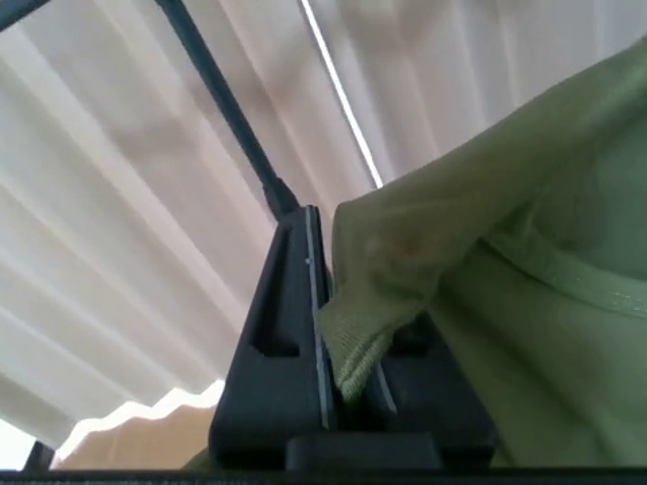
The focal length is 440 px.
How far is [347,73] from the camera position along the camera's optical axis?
0.629 metres

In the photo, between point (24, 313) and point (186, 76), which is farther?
point (24, 313)

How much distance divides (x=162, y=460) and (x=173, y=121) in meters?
1.032

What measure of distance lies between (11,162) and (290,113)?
1.540ft

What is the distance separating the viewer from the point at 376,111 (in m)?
0.671

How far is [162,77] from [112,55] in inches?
2.72

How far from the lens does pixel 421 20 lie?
591 mm

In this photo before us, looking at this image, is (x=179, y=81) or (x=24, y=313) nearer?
(x=179, y=81)

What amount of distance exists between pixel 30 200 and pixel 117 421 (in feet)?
2.860

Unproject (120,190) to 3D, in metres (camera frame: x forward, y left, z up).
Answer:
(0.732, 0.350, 0.090)

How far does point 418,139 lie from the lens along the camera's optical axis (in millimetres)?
709

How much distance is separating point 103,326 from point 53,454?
0.813 meters

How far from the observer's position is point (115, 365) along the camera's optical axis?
1098 millimetres

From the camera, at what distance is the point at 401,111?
2.212 feet

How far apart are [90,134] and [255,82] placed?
0.898ft

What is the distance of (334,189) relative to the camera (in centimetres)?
76.3

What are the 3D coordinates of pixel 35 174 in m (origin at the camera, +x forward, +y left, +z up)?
(0.704, 0.486, 0.115)

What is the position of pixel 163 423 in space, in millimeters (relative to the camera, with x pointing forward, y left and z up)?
(1292, 484, -549)

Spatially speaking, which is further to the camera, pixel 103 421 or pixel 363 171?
pixel 103 421

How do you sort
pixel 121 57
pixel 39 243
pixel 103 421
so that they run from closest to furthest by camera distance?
pixel 121 57 < pixel 39 243 < pixel 103 421

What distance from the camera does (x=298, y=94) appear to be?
644 millimetres

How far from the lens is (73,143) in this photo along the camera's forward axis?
66.8 centimetres

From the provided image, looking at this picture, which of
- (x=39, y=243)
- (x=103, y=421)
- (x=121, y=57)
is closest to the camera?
(x=121, y=57)
